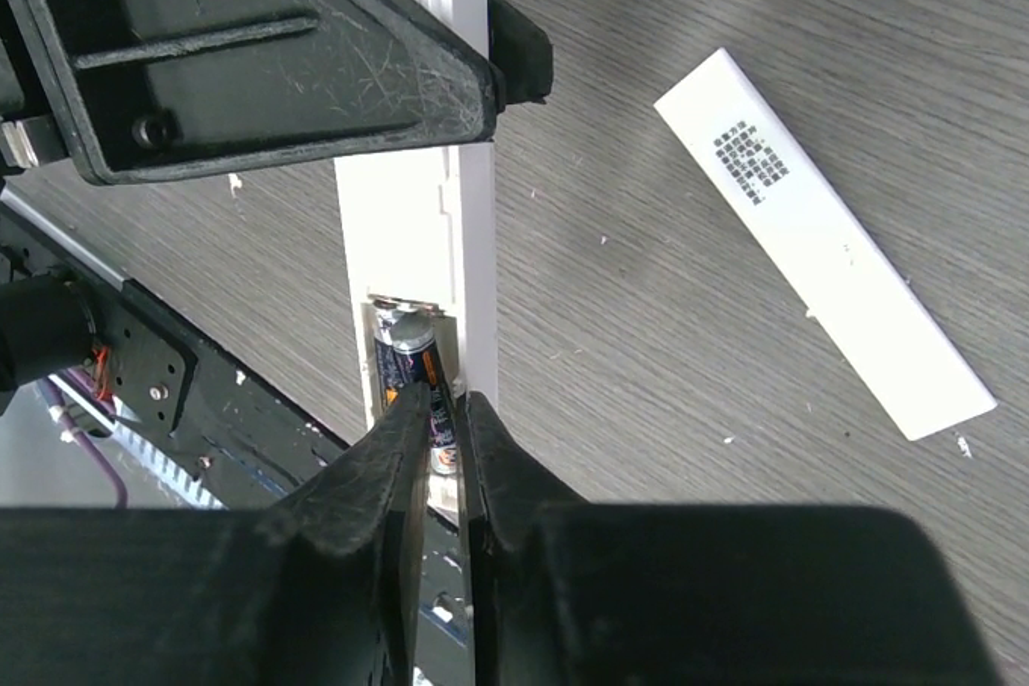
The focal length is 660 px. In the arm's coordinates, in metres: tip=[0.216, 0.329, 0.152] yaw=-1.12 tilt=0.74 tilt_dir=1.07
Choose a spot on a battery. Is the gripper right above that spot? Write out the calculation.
Battery: pixel (409, 359)
Where the gripper would land: (448, 393)
Offset right in the image ≈ -0.007 m
Offset up in the image ≈ 0.009 m
Image right, in the arm's axes = (cos(yaw), sin(yaw)) = (cos(-1.12), sin(-1.12)) = (0.436, -0.900)
Image up, in the arm's axes = (-sin(yaw), cos(yaw)) = (0.900, 0.436)
Move = offset right × image right + offset up × image up = -0.007 × (0.436, -0.900) + 0.009 × (0.900, 0.436) = (0.005, 0.010) m
Target = tip + move = (0.216, 0.329) + (0.005, 0.010) = (0.221, 0.339) m
Length of the move = √(0.005² + 0.010²) = 0.011 m
Lined up (within 0.02 m)? 0.011 < 0.02, so yes
